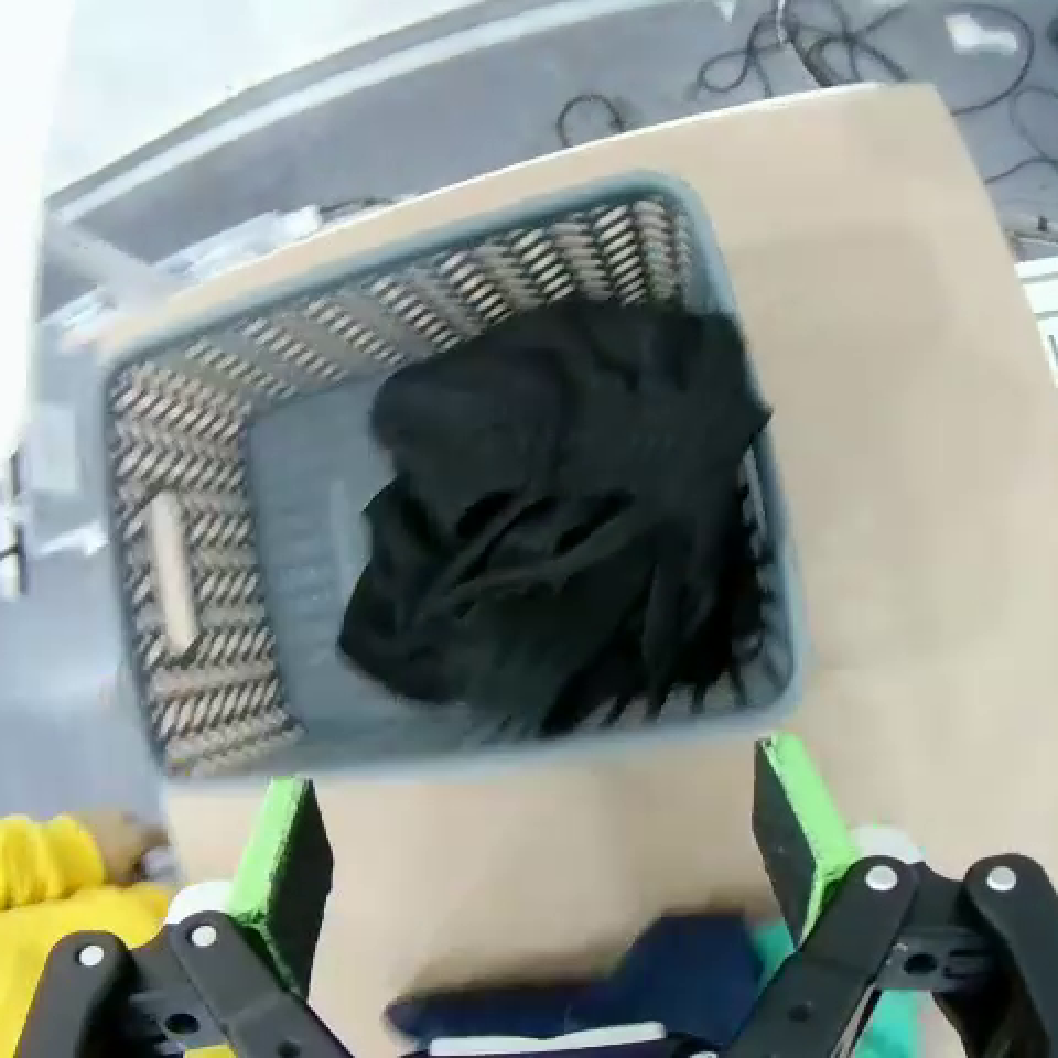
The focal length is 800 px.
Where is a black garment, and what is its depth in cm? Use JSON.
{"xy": [563, 567], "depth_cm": 29.7}
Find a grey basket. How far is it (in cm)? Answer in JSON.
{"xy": [243, 457], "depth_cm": 46.4}
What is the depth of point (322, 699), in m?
0.445
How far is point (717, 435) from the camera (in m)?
0.245
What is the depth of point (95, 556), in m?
1.584
